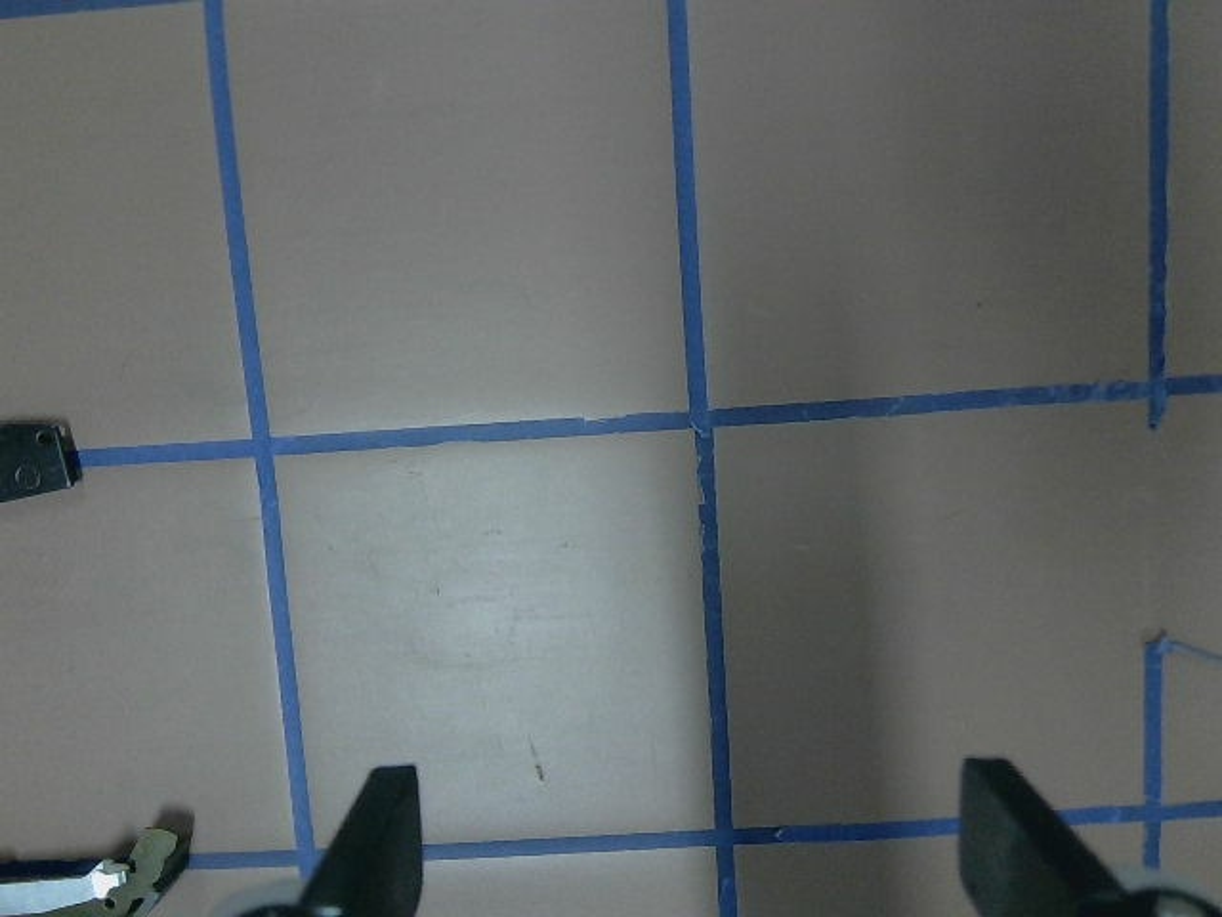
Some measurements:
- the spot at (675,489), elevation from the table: 0 in
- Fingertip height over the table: 13 in
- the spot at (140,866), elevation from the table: 1 in
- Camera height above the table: 19 in
